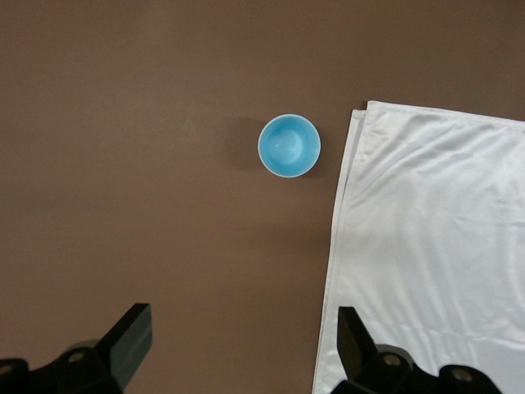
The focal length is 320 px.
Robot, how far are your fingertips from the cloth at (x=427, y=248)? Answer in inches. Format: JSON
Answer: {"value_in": 16.7}
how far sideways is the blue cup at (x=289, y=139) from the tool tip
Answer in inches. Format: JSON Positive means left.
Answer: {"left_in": -1.8}
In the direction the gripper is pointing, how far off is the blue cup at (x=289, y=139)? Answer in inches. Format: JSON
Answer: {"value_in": 12.2}
